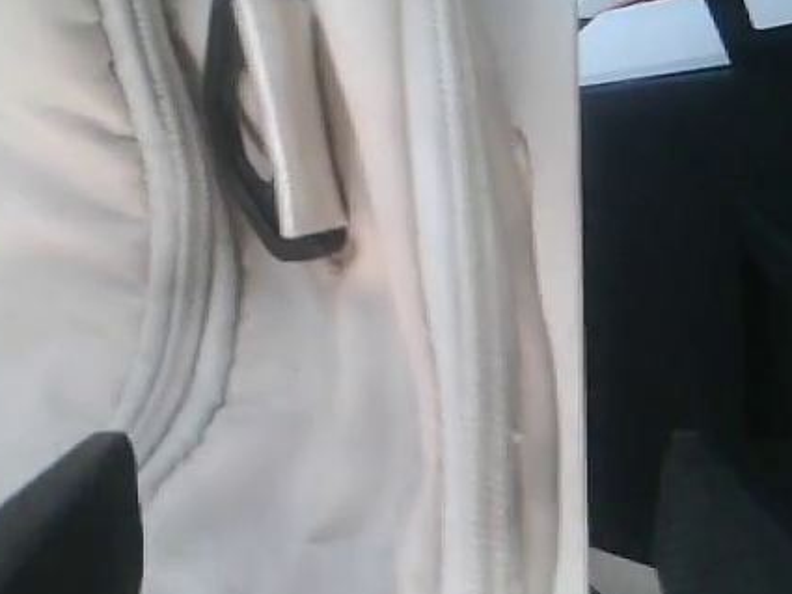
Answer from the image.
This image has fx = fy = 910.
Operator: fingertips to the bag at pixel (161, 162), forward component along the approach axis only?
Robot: Looks like 6 centimeters.
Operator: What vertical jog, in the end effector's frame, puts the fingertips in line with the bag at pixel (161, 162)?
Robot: The gripper should go 3 centimeters up.
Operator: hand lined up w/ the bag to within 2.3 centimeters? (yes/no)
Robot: no
